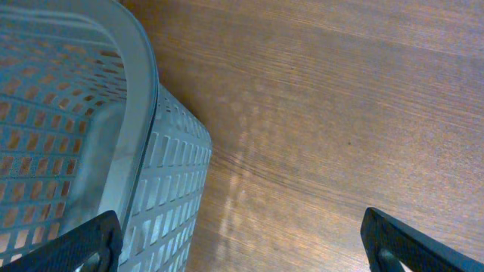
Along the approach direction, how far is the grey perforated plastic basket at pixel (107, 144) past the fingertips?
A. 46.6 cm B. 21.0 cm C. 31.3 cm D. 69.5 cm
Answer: C
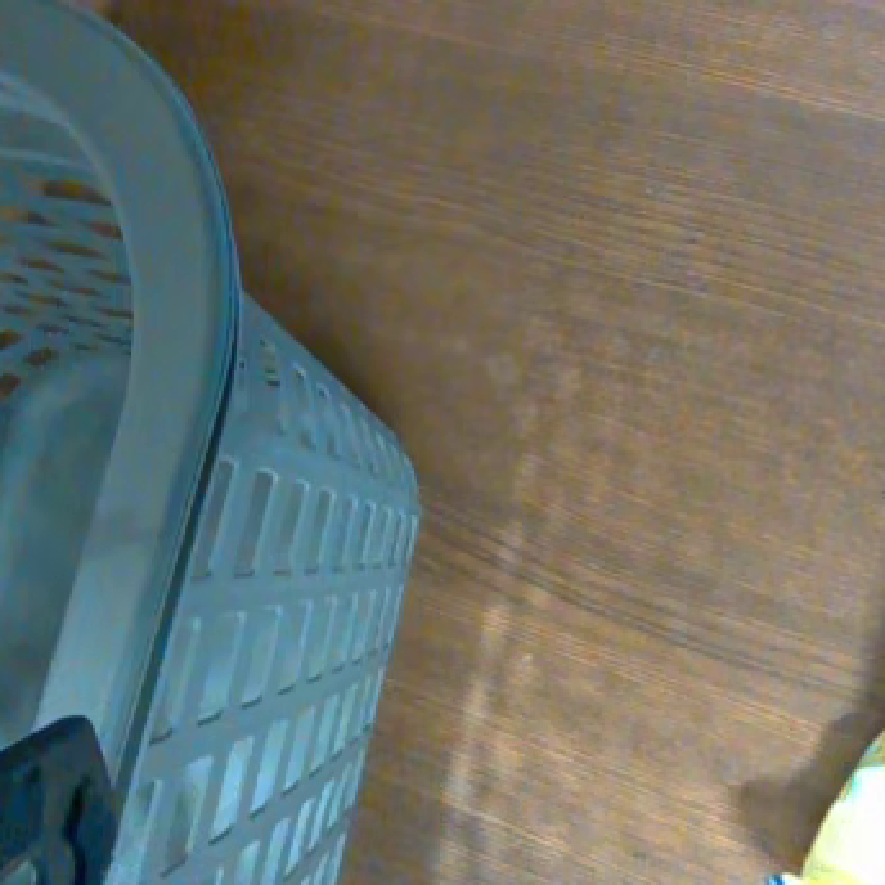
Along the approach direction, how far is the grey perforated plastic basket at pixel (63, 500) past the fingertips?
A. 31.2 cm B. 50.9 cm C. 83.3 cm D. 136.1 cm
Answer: A
